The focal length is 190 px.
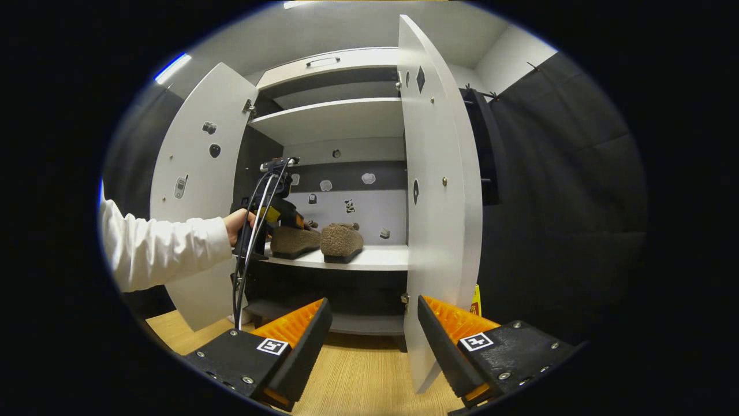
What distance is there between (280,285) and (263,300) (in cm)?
13.7

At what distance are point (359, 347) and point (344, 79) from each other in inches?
35.14

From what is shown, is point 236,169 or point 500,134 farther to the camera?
point 500,134

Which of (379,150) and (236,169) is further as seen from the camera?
(379,150)

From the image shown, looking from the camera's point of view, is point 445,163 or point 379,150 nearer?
point 445,163

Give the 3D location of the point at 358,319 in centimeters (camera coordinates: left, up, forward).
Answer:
(3.0, -31.4, 39.8)

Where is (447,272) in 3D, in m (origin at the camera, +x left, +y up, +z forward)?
(-0.060, -0.054, 0.129)

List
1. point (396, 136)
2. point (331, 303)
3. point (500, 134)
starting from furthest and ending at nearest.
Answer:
point (500, 134) → point (396, 136) → point (331, 303)

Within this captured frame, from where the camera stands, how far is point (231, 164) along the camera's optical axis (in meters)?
0.363

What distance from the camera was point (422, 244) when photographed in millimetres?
230

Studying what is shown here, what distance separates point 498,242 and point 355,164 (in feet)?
2.372

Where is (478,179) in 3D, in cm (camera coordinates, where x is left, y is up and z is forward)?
(-6.9, 2.4, 10.1)

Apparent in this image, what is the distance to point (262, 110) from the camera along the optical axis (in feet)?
1.440

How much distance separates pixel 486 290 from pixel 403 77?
3.177 ft

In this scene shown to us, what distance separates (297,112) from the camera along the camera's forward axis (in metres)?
0.398

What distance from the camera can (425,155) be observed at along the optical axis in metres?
0.204

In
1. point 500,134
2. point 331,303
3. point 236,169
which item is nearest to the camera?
point 236,169

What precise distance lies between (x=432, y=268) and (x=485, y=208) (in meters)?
0.698

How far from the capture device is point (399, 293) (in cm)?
56.3

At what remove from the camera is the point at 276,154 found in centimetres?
59.8

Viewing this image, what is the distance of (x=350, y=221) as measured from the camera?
625 mm

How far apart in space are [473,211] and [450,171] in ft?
0.133

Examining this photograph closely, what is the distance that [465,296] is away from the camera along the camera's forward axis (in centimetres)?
10.2
